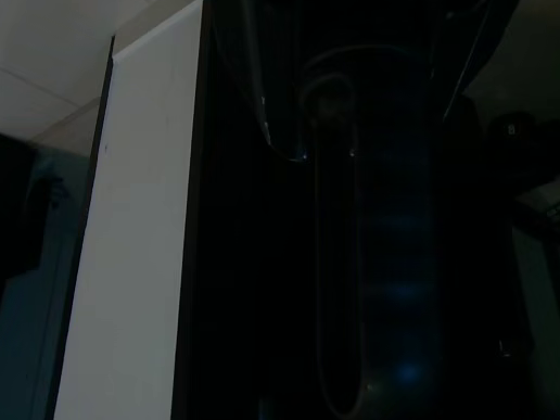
Q: What distance separates the surface at 303,77 from the camera?
A: Roughly 2.6 in.
Q: Distance, the surface at 181,263 to the surface at 125,61?
A: Roughly 24.5 in.
Q: In this picture, how far from the camera is the surface at 105,103?
A: Roughly 43.8 in.
Q: How far are the surface at 343,81 and the surface at 165,410 from each other?
A: Roughly 30.0 in.
